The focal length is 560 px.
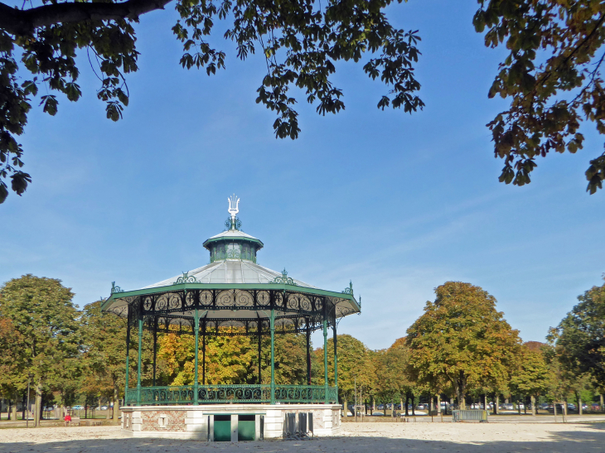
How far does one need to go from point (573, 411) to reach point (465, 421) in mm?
48063

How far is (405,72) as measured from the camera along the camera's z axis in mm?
9758

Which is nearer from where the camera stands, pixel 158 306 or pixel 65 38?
pixel 65 38

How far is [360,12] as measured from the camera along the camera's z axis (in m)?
9.58

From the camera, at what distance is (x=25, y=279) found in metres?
42.2

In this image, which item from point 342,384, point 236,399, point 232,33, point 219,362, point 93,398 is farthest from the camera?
point 93,398

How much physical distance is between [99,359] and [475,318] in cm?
2757

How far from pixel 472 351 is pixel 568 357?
22.5 feet

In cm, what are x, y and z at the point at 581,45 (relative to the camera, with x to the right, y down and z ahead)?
(347, -225, 697)

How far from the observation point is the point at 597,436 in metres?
24.2

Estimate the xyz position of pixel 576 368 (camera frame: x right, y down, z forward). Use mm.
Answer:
(17762, 9244, 36312)

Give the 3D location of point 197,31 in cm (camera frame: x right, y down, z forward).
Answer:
(-203, -378, 1084)

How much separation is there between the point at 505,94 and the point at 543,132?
0.80m

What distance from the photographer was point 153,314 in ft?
75.9

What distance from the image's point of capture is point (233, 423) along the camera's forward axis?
2009 centimetres

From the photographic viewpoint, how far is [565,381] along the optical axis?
54125 mm

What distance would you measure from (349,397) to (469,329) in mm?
27915

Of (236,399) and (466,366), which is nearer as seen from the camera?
(236,399)

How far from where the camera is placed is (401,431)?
88.8ft

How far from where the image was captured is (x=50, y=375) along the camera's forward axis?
37.8 metres

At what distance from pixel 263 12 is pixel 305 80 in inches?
58.4

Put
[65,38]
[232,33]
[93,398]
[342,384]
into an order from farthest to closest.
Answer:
1. [93,398]
2. [342,384]
3. [232,33]
4. [65,38]

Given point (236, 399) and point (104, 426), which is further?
point (104, 426)
